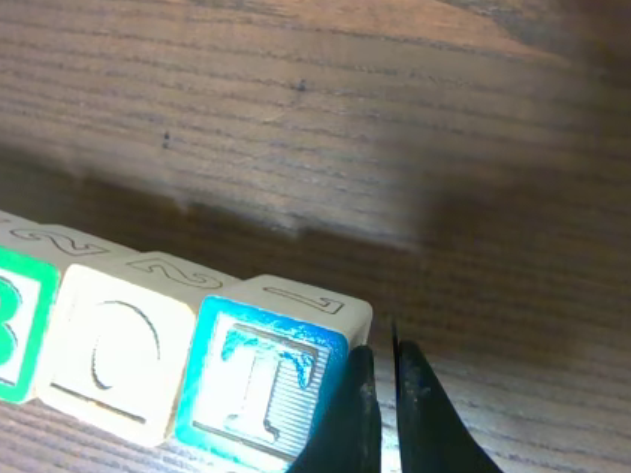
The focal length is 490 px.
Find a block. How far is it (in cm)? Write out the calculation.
Location: (130, 297)
Edges: (89, 423), (161, 254)
Apparent span = √((161 - 89)² + (423 - 254)²) = 184 px
Real span ≈ 3.9 cm
Distance from the camera = focal length × real span / apparent span = 490 × 3.9 / 184 = 10.4 cm
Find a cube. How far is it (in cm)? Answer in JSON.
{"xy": [0, 264], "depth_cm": 9.9}
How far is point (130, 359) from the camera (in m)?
0.095
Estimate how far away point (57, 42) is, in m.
0.132
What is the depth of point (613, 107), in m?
0.111
